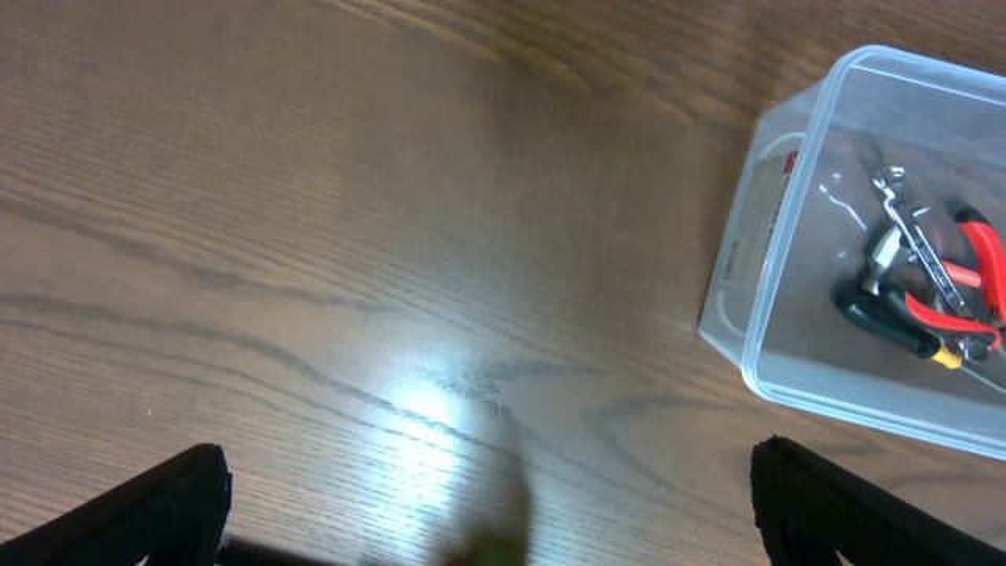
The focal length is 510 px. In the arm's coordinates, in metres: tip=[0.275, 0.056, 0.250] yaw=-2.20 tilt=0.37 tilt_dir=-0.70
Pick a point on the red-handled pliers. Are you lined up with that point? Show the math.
Red-handled pliers: at (940, 323)
Going straight down, the gripper lands at: (495, 298)
Gap right in the picture ~ 0.309 m
Gap up in the picture ~ -0.014 m
Picture right, in the arm's axes = (cos(yaw), sin(yaw)) = (cos(-2.20), sin(-2.20)) = (-0.589, -0.808)
Picture up, in the arm's axes = (-sin(yaw), cos(yaw)) = (0.808, -0.589)
Move = gap right * picture right + gap up * picture up = 0.309 * (-0.589, -0.808) + (-0.014) * (0.808, -0.589) = (-0.193, -0.241) m
Goal = tip + move = (0.275, 0.056) + (-0.193, -0.241) = (0.082, -0.185) m
Length of the move = sqrt((-0.193)**2 + (-0.241)**2) = 0.309 m
Lined up (within 0.02 m)? 0.309 >= 0.02, so no
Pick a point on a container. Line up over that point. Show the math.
Container: at (903, 109)
Going straight down, the gripper lands at: (495, 298)
Gap right in the picture ~ 0.238 m
Gap up in the picture ~ 0.120 m
Picture right, in the arm's axes = (cos(yaw), sin(yaw)) = (cos(-2.20), sin(-2.20)) = (-0.589, -0.808)
Picture up, in the arm's axes = (-sin(yaw), cos(yaw)) = (0.808, -0.589)
Move = gap right * picture right + gap up * picture up = 0.238 * (-0.589, -0.808) + 0.120 * (0.808, -0.589) = (-0.043, -0.263) m
Goal = tip + move = (0.275, 0.056) + (-0.043, -0.263) = (0.232, -0.207) m
Length of the move = sqrt((-0.043)**2 + (-0.263)**2) = 0.266 m
Lined up before the move (within 0.02 m)? 0.266 >= 0.02, so no
